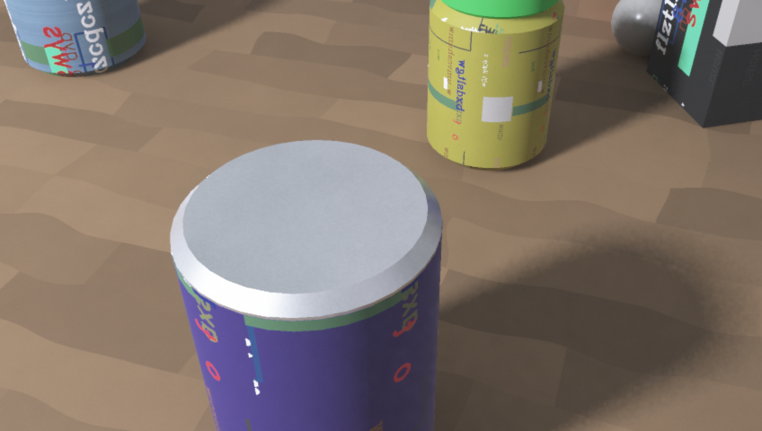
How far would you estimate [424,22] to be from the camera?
21.53 inches

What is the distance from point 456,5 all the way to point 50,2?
0.254 metres

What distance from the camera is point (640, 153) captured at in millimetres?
417

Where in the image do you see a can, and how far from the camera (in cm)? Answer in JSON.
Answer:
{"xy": [313, 289], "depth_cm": 18.4}

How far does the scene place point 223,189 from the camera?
0.215 metres

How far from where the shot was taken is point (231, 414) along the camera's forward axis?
21.9 cm

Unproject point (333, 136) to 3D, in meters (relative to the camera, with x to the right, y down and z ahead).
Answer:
(-0.027, -0.044, 0.435)

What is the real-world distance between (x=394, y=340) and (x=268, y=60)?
0.345m

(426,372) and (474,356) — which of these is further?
(474,356)

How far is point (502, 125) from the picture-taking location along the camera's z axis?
0.382 metres

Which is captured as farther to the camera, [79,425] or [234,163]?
[79,425]

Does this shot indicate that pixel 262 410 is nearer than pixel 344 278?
No

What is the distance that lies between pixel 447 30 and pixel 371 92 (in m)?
0.117

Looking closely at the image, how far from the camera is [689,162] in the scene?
0.409 m

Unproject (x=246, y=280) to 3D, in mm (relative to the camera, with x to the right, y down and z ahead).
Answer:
(-33, 16, 187)

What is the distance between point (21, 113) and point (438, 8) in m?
0.263

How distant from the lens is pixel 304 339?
187 mm

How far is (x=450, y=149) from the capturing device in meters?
0.401
